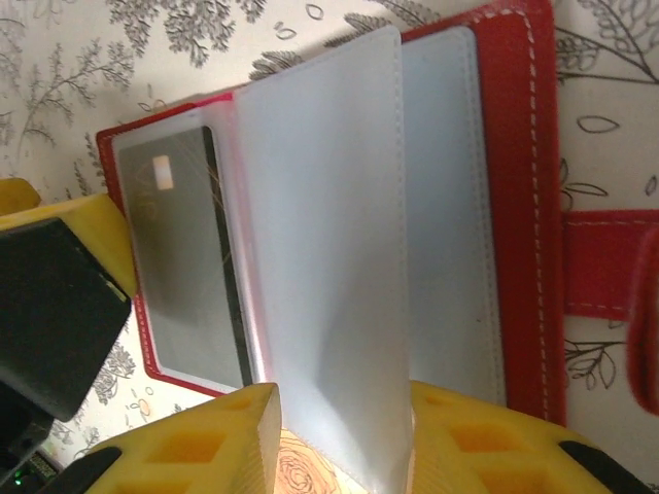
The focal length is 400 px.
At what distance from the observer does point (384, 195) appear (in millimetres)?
92

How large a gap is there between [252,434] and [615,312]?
0.072 meters

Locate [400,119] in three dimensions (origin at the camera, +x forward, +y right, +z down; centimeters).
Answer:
(8.7, 1.5, -2.8)

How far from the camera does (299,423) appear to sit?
123 mm

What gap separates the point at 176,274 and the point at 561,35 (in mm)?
129

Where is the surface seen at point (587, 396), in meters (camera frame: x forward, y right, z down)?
(0.084, 0.054, 0.032)

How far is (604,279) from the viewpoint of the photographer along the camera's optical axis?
0.078m

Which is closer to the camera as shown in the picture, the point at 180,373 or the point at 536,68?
the point at 536,68

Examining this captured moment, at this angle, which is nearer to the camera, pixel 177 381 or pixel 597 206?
pixel 597 206

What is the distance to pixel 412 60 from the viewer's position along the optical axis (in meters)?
0.085

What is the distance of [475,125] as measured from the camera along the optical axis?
0.269 ft

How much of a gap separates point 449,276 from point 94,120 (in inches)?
6.38

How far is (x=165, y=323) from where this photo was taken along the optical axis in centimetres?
15.3

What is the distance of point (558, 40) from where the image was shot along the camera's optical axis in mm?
74

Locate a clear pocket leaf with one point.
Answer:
(324, 257)

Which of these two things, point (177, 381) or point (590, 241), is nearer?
point (590, 241)

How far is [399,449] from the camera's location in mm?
92

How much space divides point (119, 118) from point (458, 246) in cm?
14.2
